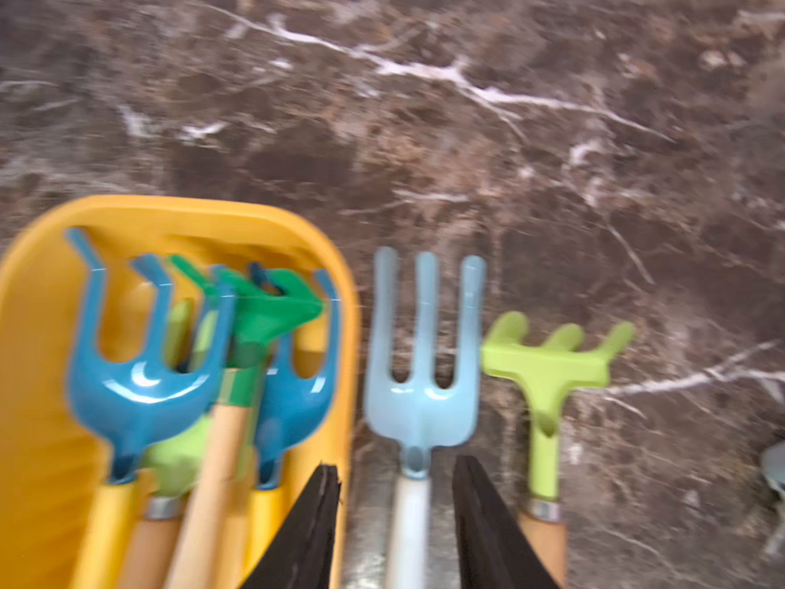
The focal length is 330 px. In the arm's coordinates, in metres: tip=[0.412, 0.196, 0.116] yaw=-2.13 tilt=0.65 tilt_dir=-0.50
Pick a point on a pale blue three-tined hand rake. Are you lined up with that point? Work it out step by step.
Pale blue three-tined hand rake: at (421, 403)
Going straight down, the gripper lands at: (394, 424)
Error right in the picture ~ 0.016 m
Error up in the picture ~ 0.011 m
Picture right, in the arm's axes = (cos(yaw), sin(yaw)) = (cos(-2.13), sin(-2.13)) = (-0.531, -0.848)
Picture up, in the arm's axes = (-sin(yaw), cos(yaw)) = (0.848, -0.531)
Move = error right * picture right + error up * picture up = 0.016 * (-0.531, -0.848) + 0.011 * (0.848, -0.531) = (0.001, -0.019) m
Goal = tip + move = (0.412, 0.196) + (0.001, -0.019) = (0.413, 0.177) m
Distance to move = sqrt(0.001**2 + (-0.019)**2) = 0.019 m
Lined up (within 0.02 m)? 0.019 < 0.02, so yes
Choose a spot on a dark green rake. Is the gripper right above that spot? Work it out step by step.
Dark green rake: at (272, 311)
Going straight down, the gripper lands at: (394, 424)
Error right in the picture ~ -0.069 m
Error up in the picture ~ 0.057 m
Picture right, in the arm's axes = (cos(yaw), sin(yaw)) = (cos(-2.13), sin(-2.13)) = (-0.531, -0.848)
Picture up, in the arm's axes = (-sin(yaw), cos(yaw)) = (0.848, -0.531)
Move = error right * picture right + error up * picture up = -0.069 * (-0.531, -0.848) + 0.057 * (0.848, -0.531) = (0.085, 0.028) m
Goal = tip + move = (0.412, 0.196) + (0.085, 0.028) = (0.497, 0.224) m
Distance to move = sqrt(0.085**2 + 0.028**2) = 0.089 m
Lined up (within 0.02 m)? 0.089 >= 0.02, so no
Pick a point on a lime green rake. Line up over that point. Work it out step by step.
Lime green rake: at (549, 361)
Going straight down, the gripper lands at: (394, 424)
Error right in the picture ~ 0.089 m
Error up in the picture ~ 0.032 m
Picture right, in the arm's axes = (cos(yaw), sin(yaw)) = (cos(-2.13), sin(-2.13)) = (-0.531, -0.848)
Picture up, in the arm's axes = (-sin(yaw), cos(yaw)) = (0.848, -0.531)
Move = error right * picture right + error up * picture up = 0.089 * (-0.531, -0.848) + 0.032 * (0.848, -0.531) = (-0.020, -0.092) m
Goal = tip + move = (0.412, 0.196) + (-0.020, -0.092) = (0.392, 0.104) m
Distance to move = sqrt((-0.020)**2 + (-0.092)**2) = 0.094 m
Lined up to begin with (within 0.02 m)? 0.094 >= 0.02, so no
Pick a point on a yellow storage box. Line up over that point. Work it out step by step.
Yellow storage box: at (21, 316)
Going straight down, the gripper lands at: (394, 424)
Error right in the picture ~ -0.173 m
Error up in the picture ~ 0.050 m
Picture right, in the arm's axes = (cos(yaw), sin(yaw)) = (cos(-2.13), sin(-2.13)) = (-0.531, -0.848)
Picture up, in the arm's axes = (-sin(yaw), cos(yaw)) = (0.848, -0.531)
Move = error right * picture right + error up * picture up = -0.173 * (-0.531, -0.848) + 0.050 * (0.848, -0.531) = (0.134, 0.120) m
Goal = tip + move = (0.412, 0.196) + (0.134, 0.120) = (0.546, 0.316) m
Distance to move = sqrt(0.134**2 + 0.120**2) = 0.180 m
Lined up to begin with (within 0.02 m)? 0.180 >= 0.02, so no
